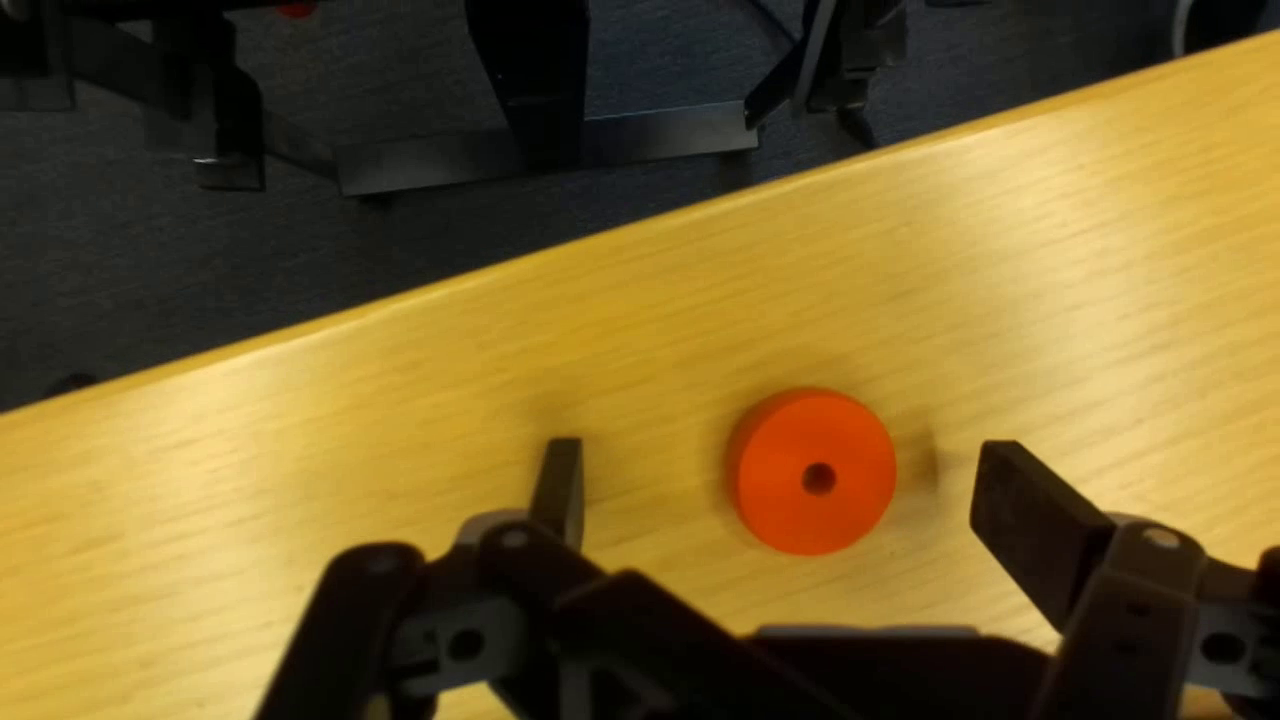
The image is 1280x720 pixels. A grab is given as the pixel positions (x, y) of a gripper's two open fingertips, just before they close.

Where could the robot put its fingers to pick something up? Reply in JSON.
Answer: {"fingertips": [[720, 565], [891, 368]]}

